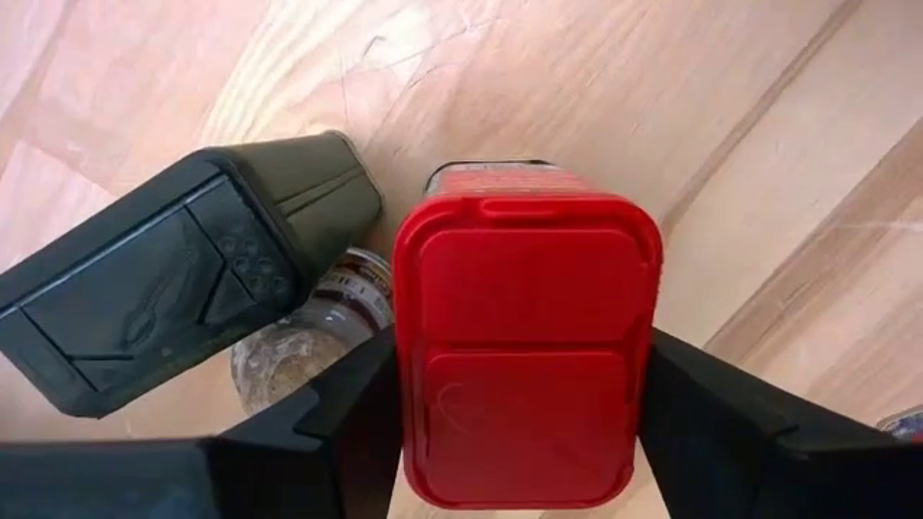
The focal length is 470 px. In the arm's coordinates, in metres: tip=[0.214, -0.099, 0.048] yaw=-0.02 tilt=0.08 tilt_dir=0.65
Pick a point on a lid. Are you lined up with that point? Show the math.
Lid: at (411, 404)
Where the gripper would land: (508, 345)
Error right in the picture ≈ -0.021 m
Error up in the picture ≈ 0.000 m
Picture right, in the arm's axes = (cos(yaw), sin(yaw)) = (cos(-0.02), sin(-0.02)) = (1.000, -0.020)
Picture up, in the arm's axes = (-sin(yaw), cos(yaw)) = (0.020, 1.000)
Move = error right × picture right + error up × picture up = -0.021 × (1.000, -0.020) + 0.000 × (0.020, 1.000) = (-0.021, 0.000) m
Goal = tip + move = (0.214, -0.099) + (-0.021, 0.000) = (0.193, -0.099) m
Length of the move = √((-0.021)² + 0.000²) = 0.021 m
Lined up (within 0.02 m)? 0.021 ≥ 0.02, so no
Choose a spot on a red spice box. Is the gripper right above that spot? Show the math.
Red spice box: at (527, 332)
Where the gripper would land: (508, 345)
Error right in the picture ≈ 0.000 m
Error up in the picture ≈ 0.015 m
Picture right, in the arm's axes = (cos(yaw), sin(yaw)) = (cos(-0.02), sin(-0.02)) = (1.000, -0.020)
Picture up, in the arm's axes = (-sin(yaw), cos(yaw)) = (0.020, 1.000)
Move = error right × picture right + error up × picture up = 0.000 × (1.000, -0.020) + 0.015 × (0.020, 1.000) = (0.000, 0.015) m
Goal = tip + move = (0.214, -0.099) + (0.000, 0.015) = (0.214, -0.084) m
Length of the move = √(0.000² + 0.015²) = 0.015 m
Lined up (within 0.02 m)? 0.015 < 0.02, so yes
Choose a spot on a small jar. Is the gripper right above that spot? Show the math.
Small jar: at (325, 325)
Where the gripper would land: (508, 345)
Error right in the picture ≈ -0.043 m
Error up in the picture ≈ 0.003 m
Picture right, in the arm's axes = (cos(yaw), sin(yaw)) = (cos(-0.02), sin(-0.02)) = (1.000, -0.020)
Picture up, in the arm's axes = (-sin(yaw), cos(yaw)) = (0.020, 1.000)
Move = error right × picture right + error up × picture up = -0.043 × (1.000, -0.020) + 0.003 × (0.020, 1.000) = (-0.043, 0.004) m
Goal = tip + move = (0.214, -0.099) + (-0.043, 0.004) = (0.171, -0.095) m
Length of the move = √((-0.043)² + 0.004²) = 0.043 m
Lined up (within 0.02 m)? 0.043 ≥ 0.02, so no
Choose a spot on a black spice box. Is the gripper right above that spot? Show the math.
Black spice box: at (172, 274)
Where the gripper would land: (508, 345)
Error right in the picture ≈ -0.061 m
Error up in the picture ≈ 0.026 m
Picture right, in the arm's axes = (cos(yaw), sin(yaw)) = (cos(-0.02), sin(-0.02)) = (1.000, -0.020)
Picture up, in the arm's axes = (-sin(yaw), cos(yaw)) = (0.020, 1.000)
Move = error right × picture right + error up × picture up = -0.061 × (1.000, -0.020) + 0.026 × (0.020, 1.000) = (-0.060, 0.027) m
Goal = tip + move = (0.214, -0.099) + (-0.060, 0.027) = (0.154, -0.072) m
Length of the move = √((-0.060)² + 0.027²) = 0.066 m
Lined up (within 0.02 m)? 0.066 ≥ 0.02, so no
